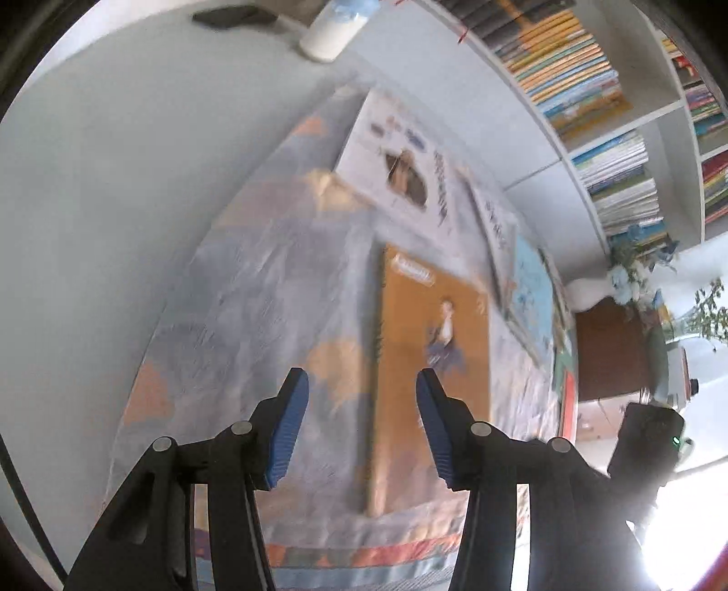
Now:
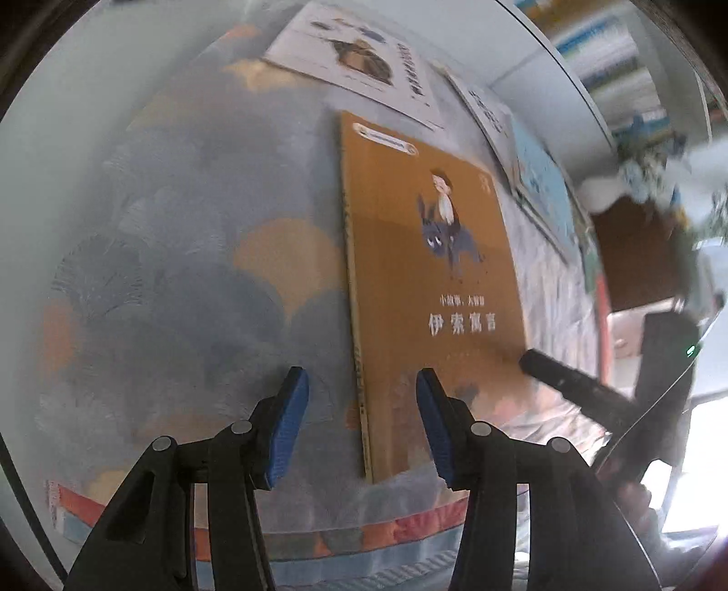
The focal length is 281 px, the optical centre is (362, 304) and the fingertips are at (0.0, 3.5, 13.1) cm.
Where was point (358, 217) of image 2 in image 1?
[386, 340]
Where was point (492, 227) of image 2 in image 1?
[479, 343]
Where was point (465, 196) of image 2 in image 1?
[463, 318]
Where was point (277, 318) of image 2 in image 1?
[325, 410]
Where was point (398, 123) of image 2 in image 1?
[425, 253]
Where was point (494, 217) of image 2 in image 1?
[482, 333]
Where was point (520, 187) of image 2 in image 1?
[509, 304]
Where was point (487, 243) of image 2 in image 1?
[472, 357]
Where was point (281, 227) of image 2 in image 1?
[336, 345]
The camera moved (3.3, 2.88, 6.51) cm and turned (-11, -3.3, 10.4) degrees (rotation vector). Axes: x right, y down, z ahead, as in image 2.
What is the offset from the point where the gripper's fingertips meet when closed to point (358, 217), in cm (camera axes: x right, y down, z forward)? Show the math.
In image 1: (386, 340)
Lens distortion: small
With the camera's turn undone = (386, 340) rotated by (11, 3.3, -10.4) degrees = (403, 280)
Disparity in y = 280 - 217 = 63 px
Pixels from centre = 280 - 304 = -24 px
Depth = (focal length * move down - pixels from centre * move ahead) / disparity = (281 * 2.88 - (-24) * 6.51) / 63 = (809.28 - (-156.24)) / 63 = 965.52 / 63 = 15.3 cm
Right of the camera ~ -0.2 cm
Down from the camera ~ -4.9 cm
From the fingertips = (right, down, depth) - fingertips = (-0.2, -4.9, 15.3) - (0.0, 3.5, 13.1) = (-0.2, -8.4, 2.2) cm
Between the fingers? no
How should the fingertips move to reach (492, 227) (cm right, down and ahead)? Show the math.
In image 1: (479, 343)
Lens distortion: too large to triangulate
Estimated depth ~ 21.8 cm
Right of the camera ~ 11.3 cm
Down from the camera ~ -6.6 cm
From the fingertips = (right, down, depth) - fingertips = (11.3, -6.6, 21.8) - (0.0, 3.5, 13.1) = (11.3, -10.1, 8.7) cm
Between the fingers? no
